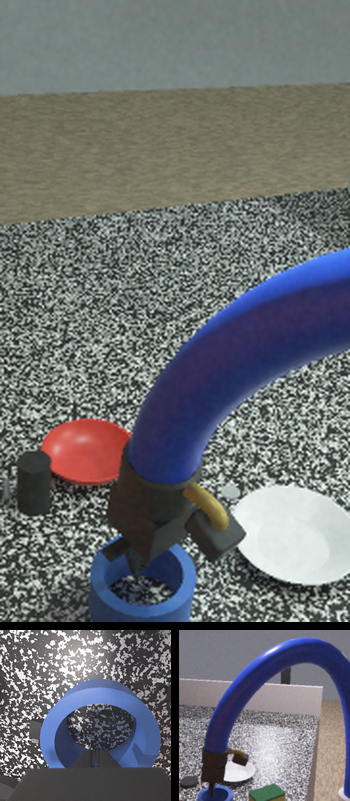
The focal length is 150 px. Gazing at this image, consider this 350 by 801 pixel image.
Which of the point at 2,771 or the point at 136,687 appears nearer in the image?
the point at 136,687

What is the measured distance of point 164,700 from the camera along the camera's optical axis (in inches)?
5.85

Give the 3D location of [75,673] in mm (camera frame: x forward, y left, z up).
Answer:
(148, 10, 42)

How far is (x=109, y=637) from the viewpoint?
0.435 ft

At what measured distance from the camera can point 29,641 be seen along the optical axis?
0.141 m

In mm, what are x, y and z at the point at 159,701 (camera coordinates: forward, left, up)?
(149, -79, 15)

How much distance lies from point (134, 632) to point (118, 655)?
0.93 inches

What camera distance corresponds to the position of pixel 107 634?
0.433ft

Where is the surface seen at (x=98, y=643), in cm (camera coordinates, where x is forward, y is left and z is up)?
(13.5, -1.2, 6.7)

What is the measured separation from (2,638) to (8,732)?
100 millimetres

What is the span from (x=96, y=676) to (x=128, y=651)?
3.9cm

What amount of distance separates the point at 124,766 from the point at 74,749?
2.23 inches

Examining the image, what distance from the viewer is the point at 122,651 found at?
13.6 centimetres

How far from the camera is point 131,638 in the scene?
5.15 inches

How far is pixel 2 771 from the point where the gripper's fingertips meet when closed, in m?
0.148

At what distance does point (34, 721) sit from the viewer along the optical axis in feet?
0.542

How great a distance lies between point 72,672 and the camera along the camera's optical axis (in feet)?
0.485

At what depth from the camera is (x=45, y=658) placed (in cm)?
14.5

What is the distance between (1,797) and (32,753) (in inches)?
3.09

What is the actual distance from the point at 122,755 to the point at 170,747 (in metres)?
0.064

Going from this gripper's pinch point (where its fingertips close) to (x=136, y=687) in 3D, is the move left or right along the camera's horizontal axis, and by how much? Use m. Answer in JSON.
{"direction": "right", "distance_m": 0.044}
